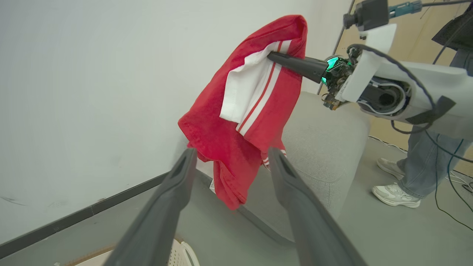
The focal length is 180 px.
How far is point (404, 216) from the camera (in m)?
0.86
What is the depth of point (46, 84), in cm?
37.7
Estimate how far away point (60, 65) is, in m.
0.38
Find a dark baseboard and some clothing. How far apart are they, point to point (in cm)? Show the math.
Dark baseboard: pixel (66, 222), depth ≈ 52.8 cm
Clothing: pixel (240, 100), depth ≈ 24.1 cm
Offset in the image plane ≈ 62.4 cm
Depth offset = 52.8 − 24.1 = 28.7 cm
Distance = √(offset in the image plane² + depth offset²) = √(62.4² + 28.7²) = 68.7 cm
